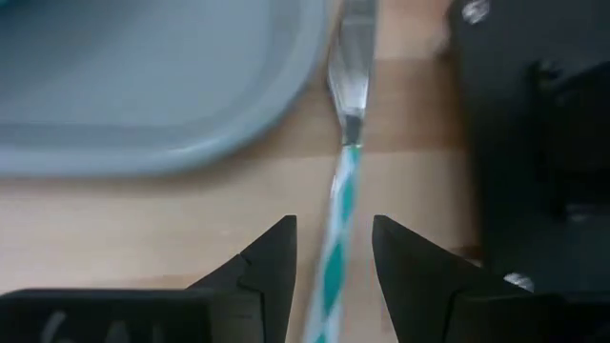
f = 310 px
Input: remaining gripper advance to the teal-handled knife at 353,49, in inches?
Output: 1.9 inches
